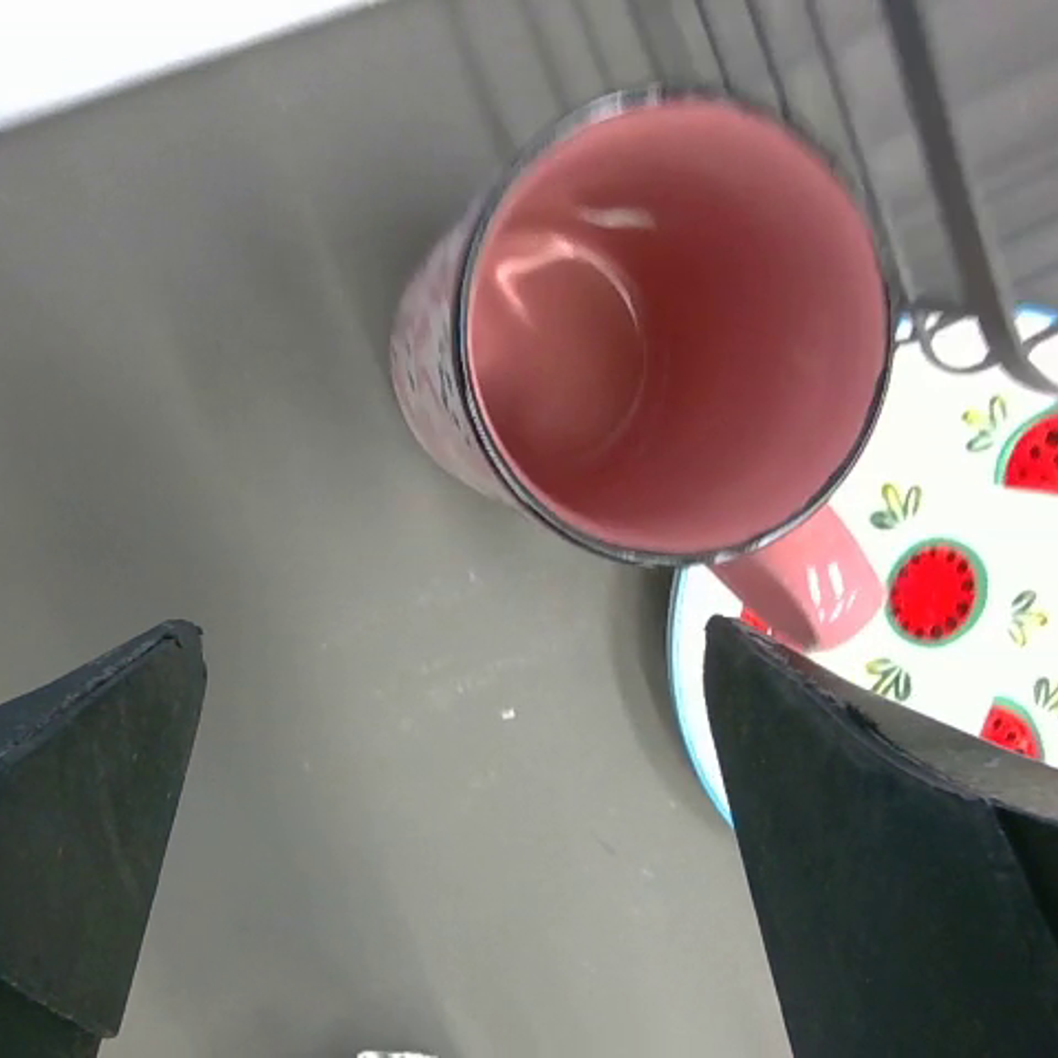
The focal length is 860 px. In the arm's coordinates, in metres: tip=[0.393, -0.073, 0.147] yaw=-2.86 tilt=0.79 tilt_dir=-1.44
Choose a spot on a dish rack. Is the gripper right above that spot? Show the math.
Dish rack: pixel (984, 131)
Spot straight below the gripper: (393, 556)
Gap right in the image ≈ 0.199 m
Gap up in the image ≈ 0.139 m
Image right, in the arm's axes = (cos(yaw), sin(yaw)) = (cos(-2.86), sin(-2.86)) = (-0.961, -0.278)
Image up, in the arm's axes = (-sin(yaw), cos(yaw)) = (0.278, -0.961)
Move = gap right × image right + gap up × image up = 0.199 × (-0.961, -0.278) + 0.139 × (0.278, -0.961) = (-0.153, -0.189) m
Target = tip + move = (0.393, -0.073) + (-0.153, -0.189) = (0.240, -0.262) m
Length of the move = √((-0.153)² + (-0.189)²) = 0.243 m
Lined up (within 0.02 m)? 0.243 ≥ 0.02, so no
